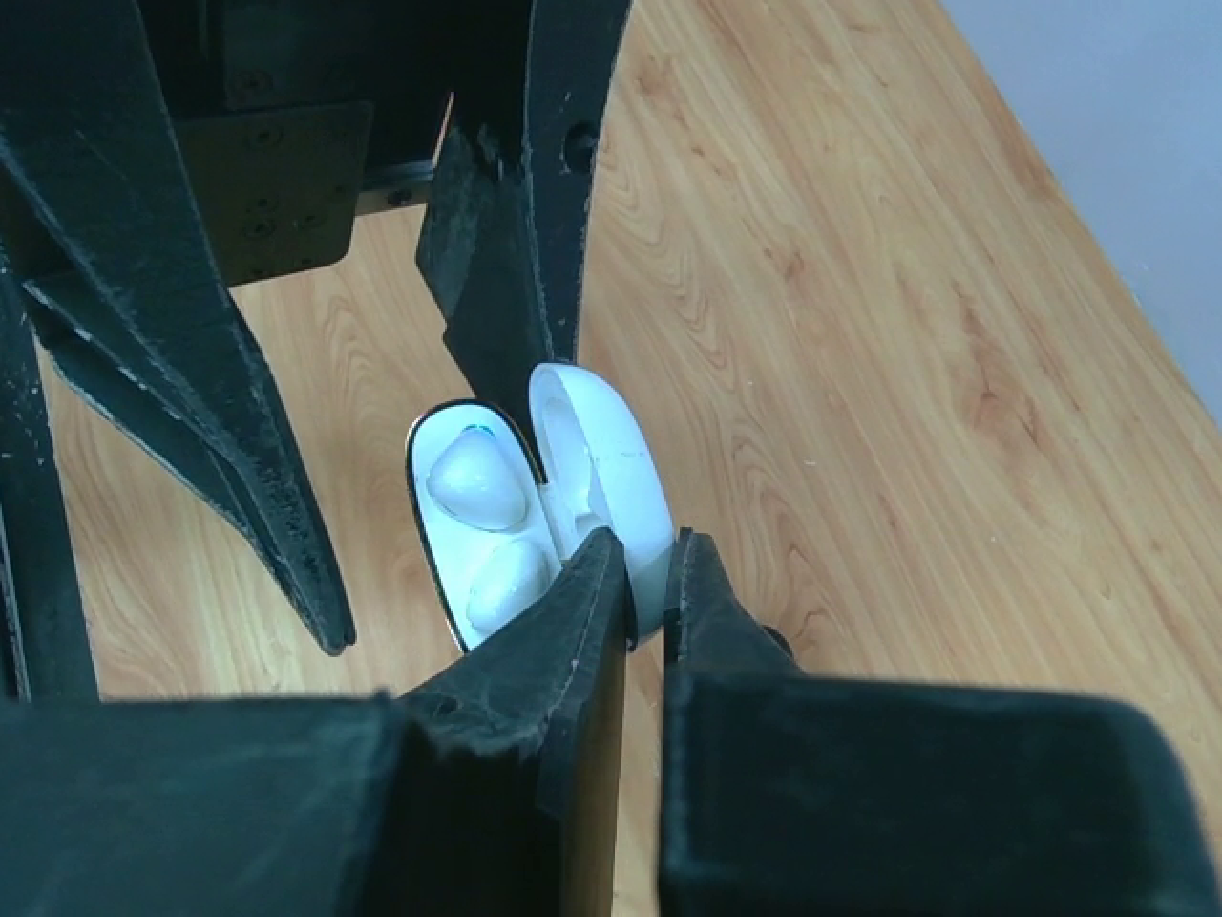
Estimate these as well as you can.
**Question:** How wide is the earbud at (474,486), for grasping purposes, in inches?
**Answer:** 0.5 inches.

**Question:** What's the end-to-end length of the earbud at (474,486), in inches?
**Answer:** 0.7 inches.

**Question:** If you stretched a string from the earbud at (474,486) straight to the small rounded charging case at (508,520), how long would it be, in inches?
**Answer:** 0.3 inches.

